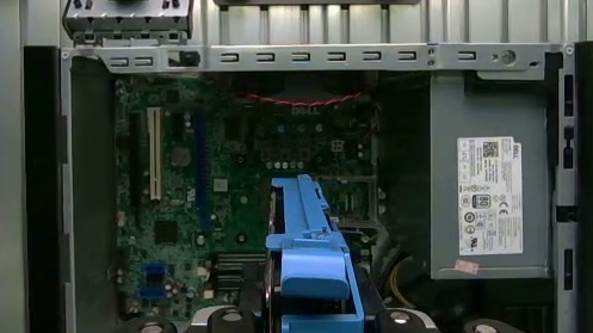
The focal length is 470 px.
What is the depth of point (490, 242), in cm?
30.9
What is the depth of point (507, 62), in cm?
29.6
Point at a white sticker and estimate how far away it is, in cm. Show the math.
Location: (489, 160)
Endpoints: (489, 137), (491, 254)
Apparent size = √((491 - 489)² + (254 - 137)²) = 117 px
Actual size ≈ 7.7 cm
Distance from the camera = focal length · actual size / apparent size = 470 · 7.7 / 117 = 30.9 cm
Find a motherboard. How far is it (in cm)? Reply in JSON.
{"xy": [203, 146], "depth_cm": 44.4}
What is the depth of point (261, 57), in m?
0.291
